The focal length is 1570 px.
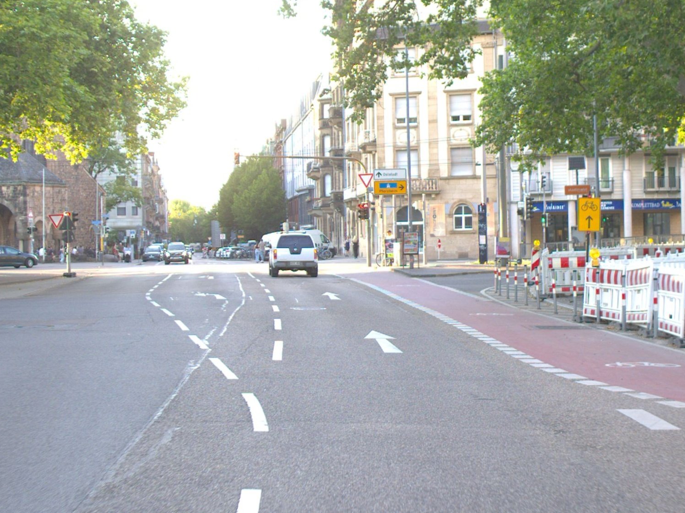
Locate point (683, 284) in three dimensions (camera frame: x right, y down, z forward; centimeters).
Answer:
(516, 42, 2370)

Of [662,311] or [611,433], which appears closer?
[611,433]

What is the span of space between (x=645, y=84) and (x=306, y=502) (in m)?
35.6

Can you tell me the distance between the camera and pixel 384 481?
10083 millimetres

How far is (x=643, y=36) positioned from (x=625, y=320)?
499 centimetres

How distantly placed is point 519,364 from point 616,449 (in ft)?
25.4

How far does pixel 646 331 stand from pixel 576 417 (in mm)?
12611

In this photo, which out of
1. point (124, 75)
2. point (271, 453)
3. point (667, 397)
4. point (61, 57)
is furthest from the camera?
point (124, 75)

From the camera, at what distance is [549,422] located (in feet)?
44.7

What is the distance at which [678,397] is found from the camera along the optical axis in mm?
15706

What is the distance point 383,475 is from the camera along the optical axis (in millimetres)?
10246

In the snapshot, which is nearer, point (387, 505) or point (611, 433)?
point (387, 505)

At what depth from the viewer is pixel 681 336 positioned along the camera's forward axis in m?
24.2

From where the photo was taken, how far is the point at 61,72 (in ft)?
170

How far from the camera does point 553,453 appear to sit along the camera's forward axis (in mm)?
11562

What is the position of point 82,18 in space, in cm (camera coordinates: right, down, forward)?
(-872, -791, 5234)

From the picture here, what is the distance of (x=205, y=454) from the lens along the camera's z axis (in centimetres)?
1126

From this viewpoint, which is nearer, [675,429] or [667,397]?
[675,429]

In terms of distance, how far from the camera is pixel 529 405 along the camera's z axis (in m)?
15.0

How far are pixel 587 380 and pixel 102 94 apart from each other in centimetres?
4146

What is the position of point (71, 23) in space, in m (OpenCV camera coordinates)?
(-8.95, -7.66, 51.69)

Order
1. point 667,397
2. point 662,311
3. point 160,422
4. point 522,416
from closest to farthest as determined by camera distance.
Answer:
point 160,422 → point 522,416 → point 667,397 → point 662,311

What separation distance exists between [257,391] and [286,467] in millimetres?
5244
